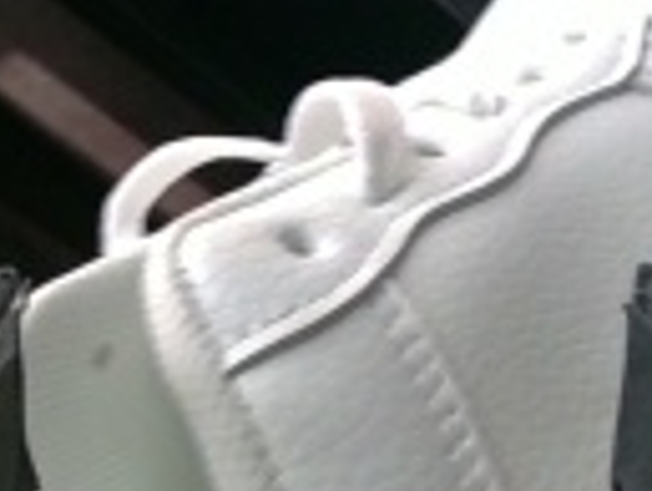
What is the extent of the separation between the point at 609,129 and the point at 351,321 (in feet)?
0.18

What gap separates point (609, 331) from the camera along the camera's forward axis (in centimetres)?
12.5

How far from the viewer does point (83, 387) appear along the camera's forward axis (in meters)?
0.14

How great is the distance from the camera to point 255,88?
163.0 centimetres

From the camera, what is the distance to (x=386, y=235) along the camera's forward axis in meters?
0.12

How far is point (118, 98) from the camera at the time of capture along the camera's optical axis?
1621 mm

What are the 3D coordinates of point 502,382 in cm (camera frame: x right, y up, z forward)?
(1.7, -1.4, 11.2)

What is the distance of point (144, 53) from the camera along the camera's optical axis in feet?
5.19

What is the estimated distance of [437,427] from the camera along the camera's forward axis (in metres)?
0.10

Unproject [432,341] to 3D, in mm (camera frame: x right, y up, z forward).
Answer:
(10, -10, 109)

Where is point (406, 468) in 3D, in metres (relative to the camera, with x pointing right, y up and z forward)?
(0.007, -0.020, 0.099)

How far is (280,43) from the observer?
1579 mm

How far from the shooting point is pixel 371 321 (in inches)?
4.23
